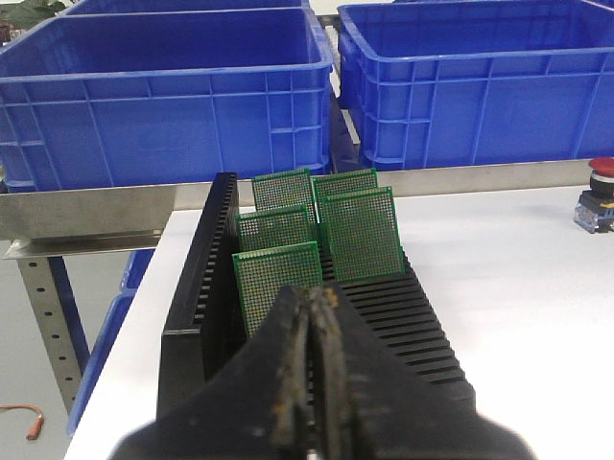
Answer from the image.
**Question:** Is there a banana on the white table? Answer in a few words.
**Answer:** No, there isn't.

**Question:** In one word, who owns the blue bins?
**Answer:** Unknown

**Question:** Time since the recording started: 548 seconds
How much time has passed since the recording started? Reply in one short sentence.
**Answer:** 548 seconds have passed since the recording started.

**Question:** Estimate the real-world distance between the point at 208,221 and the black rack @ 197,288. Report lengths in cm. Just the number.
**Answer:** 9.5

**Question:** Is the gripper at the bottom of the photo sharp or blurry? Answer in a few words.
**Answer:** Blurry and out of focus.

